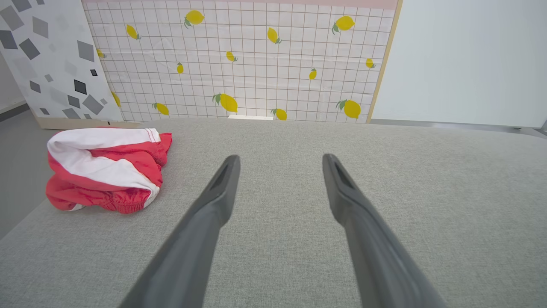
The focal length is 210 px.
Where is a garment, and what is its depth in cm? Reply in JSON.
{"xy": [104, 173], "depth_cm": 24.4}
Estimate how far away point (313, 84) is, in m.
0.927
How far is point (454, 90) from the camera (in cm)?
103.9
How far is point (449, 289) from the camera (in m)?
0.193
